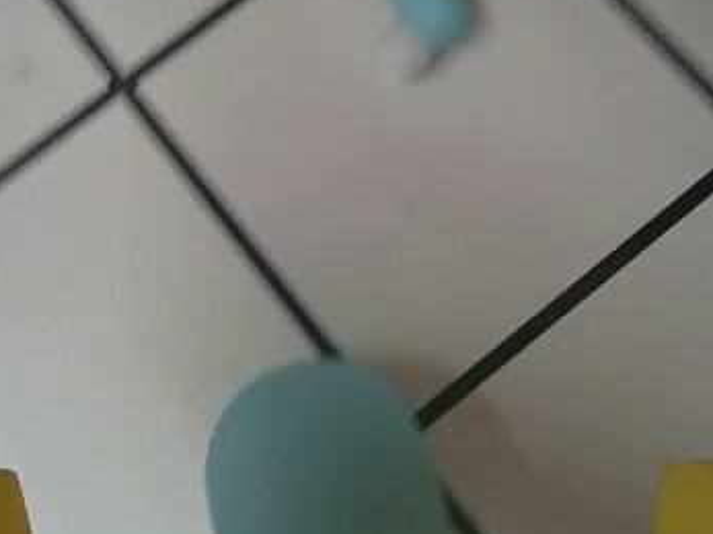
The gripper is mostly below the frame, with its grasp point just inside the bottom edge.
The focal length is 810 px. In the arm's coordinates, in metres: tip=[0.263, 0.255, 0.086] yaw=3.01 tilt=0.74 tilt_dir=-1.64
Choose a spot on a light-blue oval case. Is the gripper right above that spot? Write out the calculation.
Light-blue oval case: at (323, 483)
Where the gripper would land: (354, 483)
Gap right in the picture ≈ -0.006 m
Gap up in the picture ≈ -0.001 m
Picture right, in the arm's axes = (cos(yaw), sin(yaw)) = (cos(3.01), sin(3.01)) = (-0.991, 0.131)
Picture up, in the arm's axes = (-sin(yaw), cos(yaw)) = (-0.131, -0.991)
Move = gap right × picture right + gap up × picture up = -0.006 × (-0.991, 0.131) + (-0.001) × (-0.131, -0.991) = (0.006, 0.000) m
New position = tip + move = (0.263, 0.255) + (0.006, 0.000) = (0.269, 0.255) m
Distance to move = √(0.006² + 0.000²) = 0.006 m
Lined up (within 0.02 m)? 0.006 < 0.02, so yes
